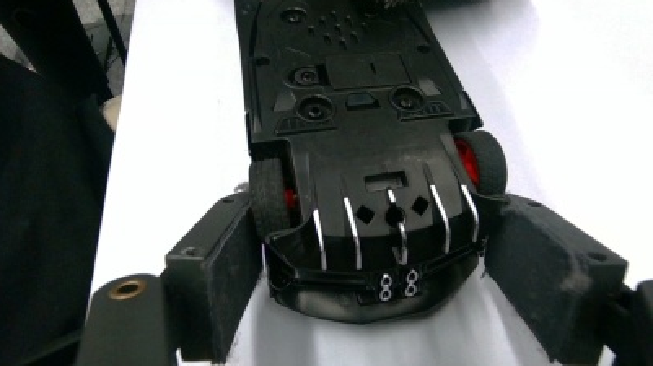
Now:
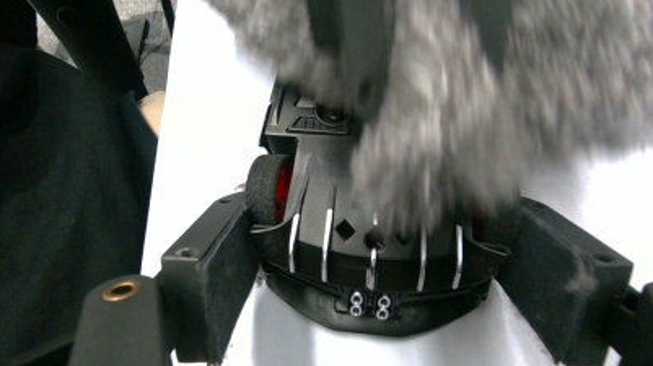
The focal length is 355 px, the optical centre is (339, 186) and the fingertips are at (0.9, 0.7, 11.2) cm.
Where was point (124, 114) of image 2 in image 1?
[85, 117]
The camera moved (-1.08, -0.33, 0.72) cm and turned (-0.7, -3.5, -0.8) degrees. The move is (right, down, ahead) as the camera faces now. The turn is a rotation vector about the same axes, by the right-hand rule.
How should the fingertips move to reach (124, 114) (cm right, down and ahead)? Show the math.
Same point in image 1: (85, 117)
Lens distortion: small
Without the rotation = (85, 117) rotated by (0.7, 3.5, 0.8) degrees = (117, 112)
Disparity in x = 117 - 124 = -7 px, too small to triangulate
Estimated depth ~ 26.6 cm
Right of the camera ~ -16.3 cm
Down from the camera ~ -5.5 cm
Offset = (right, down, depth) - fingertips = (-16.3, -5.5, 26.6) - (0.9, 0.7, 11.2) = (-17.2, -6.2, 15.4) cm
Between the fingers? no
